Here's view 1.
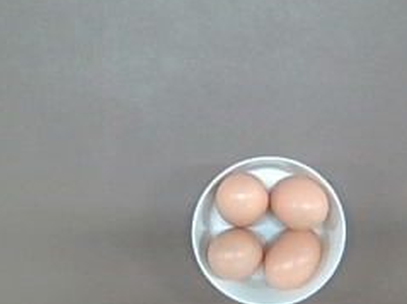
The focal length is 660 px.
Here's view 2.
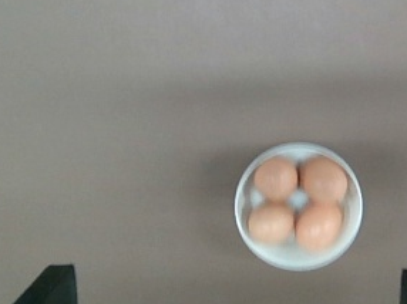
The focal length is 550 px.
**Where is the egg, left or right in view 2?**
right

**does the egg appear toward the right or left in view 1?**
right

